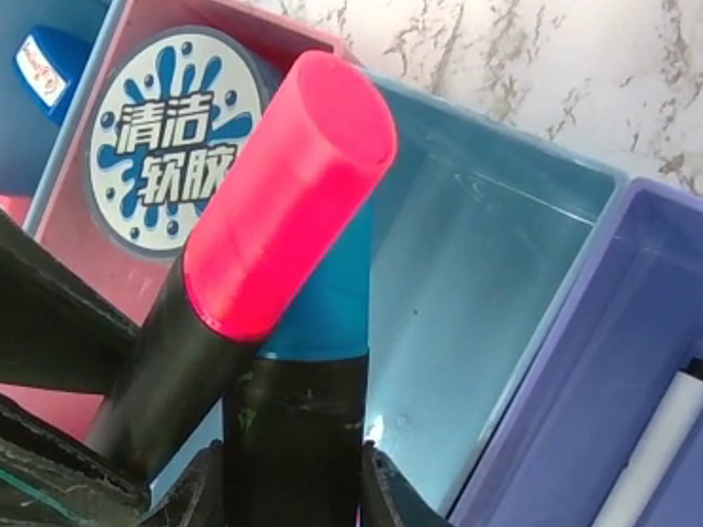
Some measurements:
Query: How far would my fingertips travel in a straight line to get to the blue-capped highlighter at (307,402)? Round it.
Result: Approximately 3 centimetres
